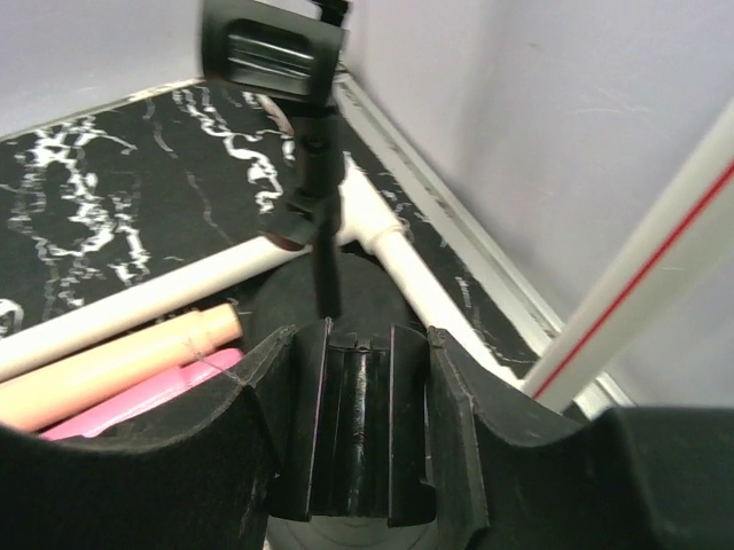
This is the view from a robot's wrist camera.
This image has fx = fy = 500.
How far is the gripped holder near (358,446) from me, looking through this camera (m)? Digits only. 0.120
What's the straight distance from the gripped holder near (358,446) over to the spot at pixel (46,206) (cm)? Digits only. 40.2
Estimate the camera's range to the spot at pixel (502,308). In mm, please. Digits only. 375
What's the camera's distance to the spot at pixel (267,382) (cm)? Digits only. 10.0
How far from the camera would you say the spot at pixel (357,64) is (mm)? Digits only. 535
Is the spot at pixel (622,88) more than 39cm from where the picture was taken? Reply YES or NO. NO
